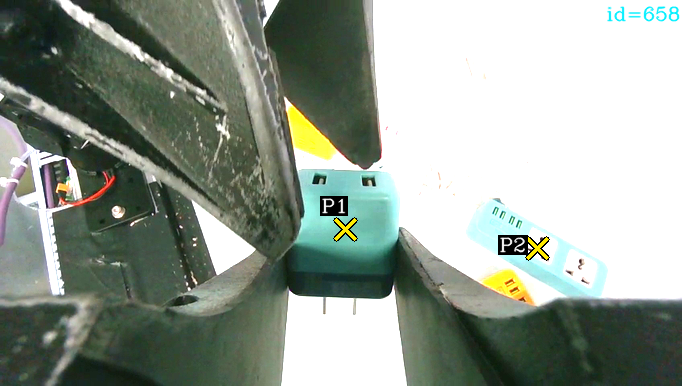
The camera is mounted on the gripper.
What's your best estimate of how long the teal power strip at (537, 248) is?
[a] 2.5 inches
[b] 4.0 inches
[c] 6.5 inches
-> c
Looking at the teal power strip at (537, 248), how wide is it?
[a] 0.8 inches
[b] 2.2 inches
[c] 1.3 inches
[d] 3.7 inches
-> b
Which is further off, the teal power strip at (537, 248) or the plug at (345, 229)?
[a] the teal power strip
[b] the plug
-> a
